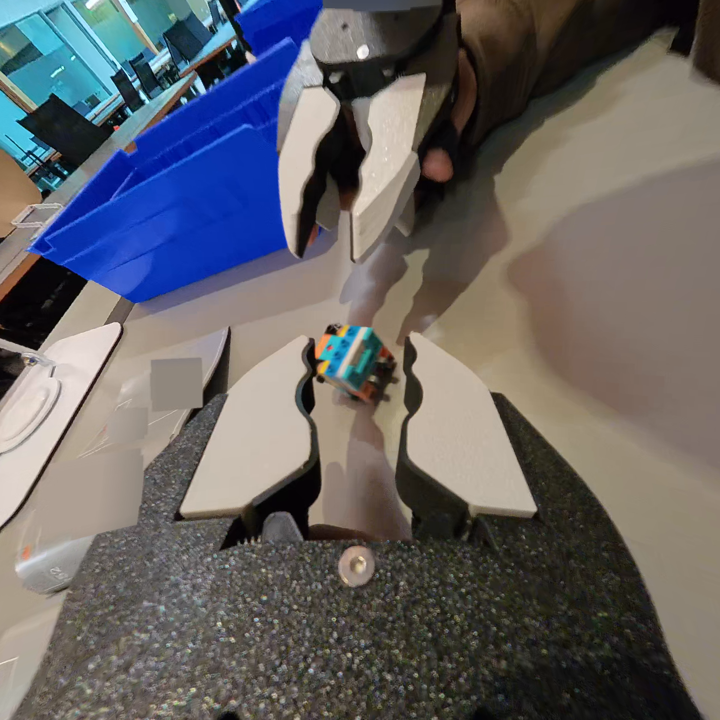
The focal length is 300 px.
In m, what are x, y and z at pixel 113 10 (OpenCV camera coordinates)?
(-3.711, -5.249, 4.539)

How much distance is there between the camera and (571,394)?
14.2 cm

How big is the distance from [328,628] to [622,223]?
0.775 ft

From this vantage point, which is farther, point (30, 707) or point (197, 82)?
point (197, 82)

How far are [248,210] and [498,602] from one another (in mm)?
306

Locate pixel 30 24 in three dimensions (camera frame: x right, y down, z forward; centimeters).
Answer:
(-476.2, -484.9, 436.7)

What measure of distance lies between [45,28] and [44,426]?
7.785 metres

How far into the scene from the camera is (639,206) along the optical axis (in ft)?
0.578

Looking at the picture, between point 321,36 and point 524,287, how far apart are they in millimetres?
180

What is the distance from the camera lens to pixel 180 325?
1.033 ft

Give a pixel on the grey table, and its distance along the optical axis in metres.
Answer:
[584, 350], 0.149 metres

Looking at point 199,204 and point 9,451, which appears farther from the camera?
point 9,451

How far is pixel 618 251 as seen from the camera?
16.8 centimetres

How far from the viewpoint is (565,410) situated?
0.140 m

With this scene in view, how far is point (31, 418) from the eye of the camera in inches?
12.44

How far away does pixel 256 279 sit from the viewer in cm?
30.3

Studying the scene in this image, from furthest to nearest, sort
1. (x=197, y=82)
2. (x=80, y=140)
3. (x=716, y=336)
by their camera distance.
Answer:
(x=197, y=82) → (x=80, y=140) → (x=716, y=336)

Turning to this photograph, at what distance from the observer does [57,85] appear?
15.195 ft
